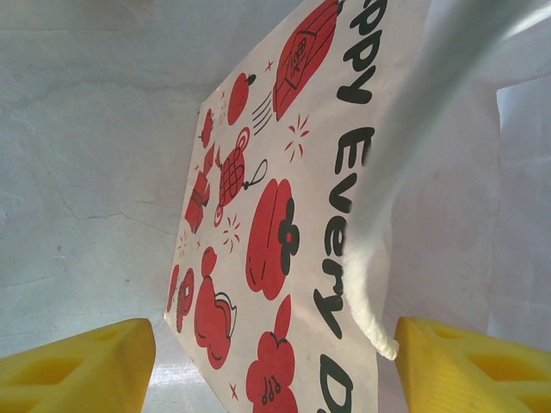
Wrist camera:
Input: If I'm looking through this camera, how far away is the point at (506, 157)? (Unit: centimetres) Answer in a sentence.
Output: The point at (506, 157) has a depth from the camera of 18.8 cm.
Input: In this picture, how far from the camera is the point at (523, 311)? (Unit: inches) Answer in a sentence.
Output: The estimated depth of the point at (523, 311) from the camera is 6.9 in.
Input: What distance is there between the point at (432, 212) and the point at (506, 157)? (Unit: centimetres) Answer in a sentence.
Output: The 3D distance between the point at (432, 212) and the point at (506, 157) comes to 5.4 cm.
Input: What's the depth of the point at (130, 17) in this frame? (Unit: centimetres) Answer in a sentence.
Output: The range from the camera to the point at (130, 17) is 30.7 cm.
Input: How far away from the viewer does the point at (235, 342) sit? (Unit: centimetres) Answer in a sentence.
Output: Relative to the camera, the point at (235, 342) sits at a depth of 16.8 cm.
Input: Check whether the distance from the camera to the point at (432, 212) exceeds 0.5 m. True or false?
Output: false
